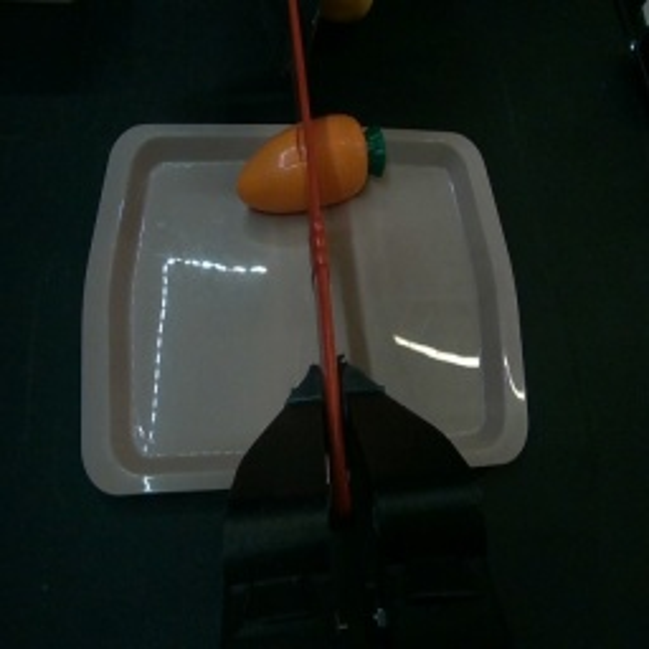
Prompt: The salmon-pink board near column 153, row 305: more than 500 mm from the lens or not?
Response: no

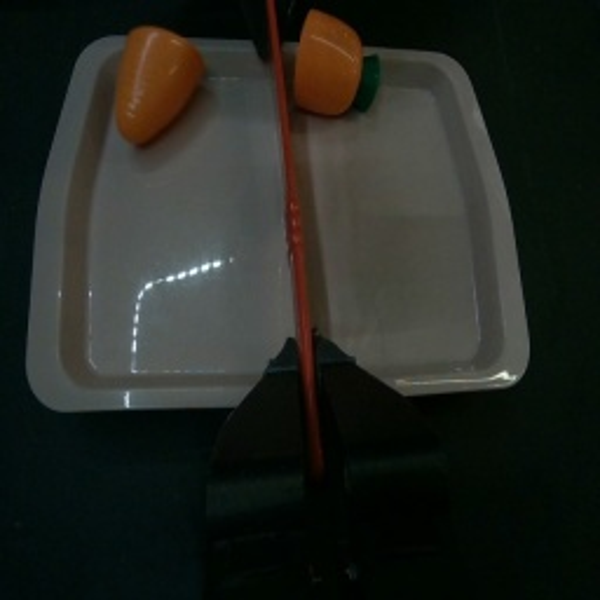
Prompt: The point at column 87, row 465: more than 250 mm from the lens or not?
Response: no

